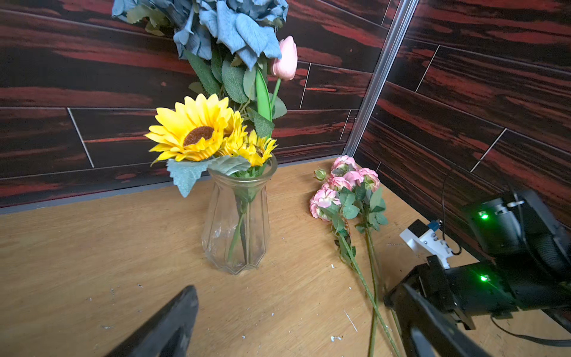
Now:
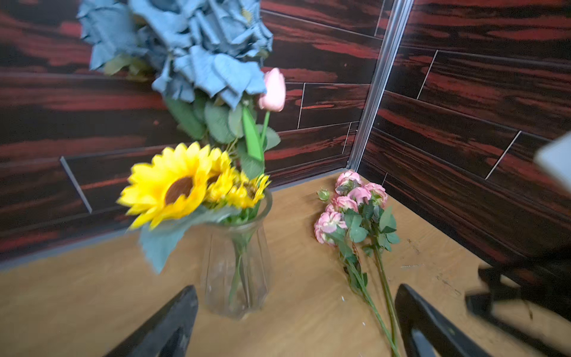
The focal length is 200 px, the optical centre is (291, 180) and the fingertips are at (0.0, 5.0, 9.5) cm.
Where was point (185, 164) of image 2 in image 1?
[204, 115]
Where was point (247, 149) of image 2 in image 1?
[258, 111]
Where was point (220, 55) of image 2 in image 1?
[242, 15]
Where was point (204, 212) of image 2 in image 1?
[217, 160]
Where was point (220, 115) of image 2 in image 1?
[235, 75]
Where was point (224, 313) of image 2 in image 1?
[223, 268]
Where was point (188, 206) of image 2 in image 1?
[208, 147]
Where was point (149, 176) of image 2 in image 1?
[171, 119]
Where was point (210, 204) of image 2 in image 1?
[223, 156]
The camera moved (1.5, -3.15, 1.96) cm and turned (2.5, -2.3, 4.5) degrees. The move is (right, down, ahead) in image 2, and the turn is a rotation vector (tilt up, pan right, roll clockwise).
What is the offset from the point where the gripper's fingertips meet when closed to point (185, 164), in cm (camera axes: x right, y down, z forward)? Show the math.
In image 1: (204, 115)
Lens distortion: small, but non-square pixels can throw off triangulation
Depth ~ 17.3 cm
Right of the camera = (x - centre x) * depth / focal length = (185 - 291) * 17.3 / 200 = -9.2 cm
Down from the camera = (y - centre y) * depth / focal length = (164 - 180) * 17.3 / 200 = -1.4 cm
Offset = (right, down, depth) - fingertips = (-9.2, -1.4, 17.3) - (0.0, 5.0, 9.5) = (-9.2, -6.4, 7.8) cm
Would closing now pinch that exact spot? no
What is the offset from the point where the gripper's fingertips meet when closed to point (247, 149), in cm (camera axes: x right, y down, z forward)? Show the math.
In image 1: (258, 111)
Lens distortion: small, but non-square pixels can throw off triangulation
Depth ~ 23.9 cm
Right of the camera ~ -5.4 cm
Down from the camera ~ -3.5 cm
Offset = (right, down, depth) - fingertips = (-5.4, -3.5, 23.9) - (0.0, 5.0, 9.5) = (-5.4, -8.5, 14.4) cm
Would closing now pinch that exact spot? no
